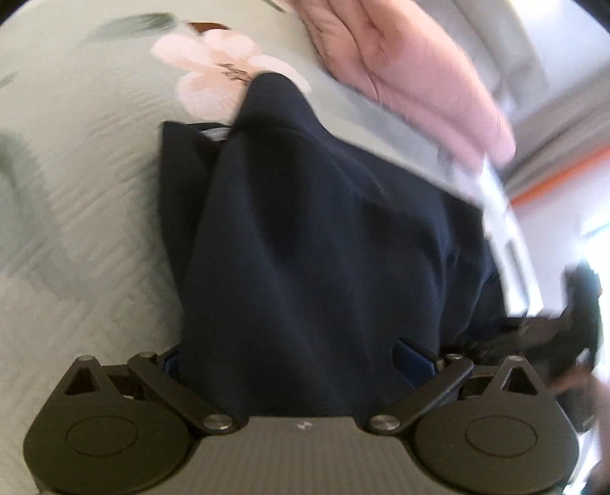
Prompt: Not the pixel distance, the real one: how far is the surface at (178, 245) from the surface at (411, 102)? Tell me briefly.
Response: Somewhere around 0.500m.

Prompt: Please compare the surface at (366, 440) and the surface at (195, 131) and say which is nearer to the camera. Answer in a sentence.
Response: The surface at (366, 440) is nearer the lens.

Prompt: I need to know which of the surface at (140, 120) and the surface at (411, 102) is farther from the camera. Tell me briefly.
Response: Looks like the surface at (411, 102).

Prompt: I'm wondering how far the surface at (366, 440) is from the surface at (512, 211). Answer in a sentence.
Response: That's roughly 2.083m.

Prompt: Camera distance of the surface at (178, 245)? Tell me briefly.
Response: Estimated at 0.146m.

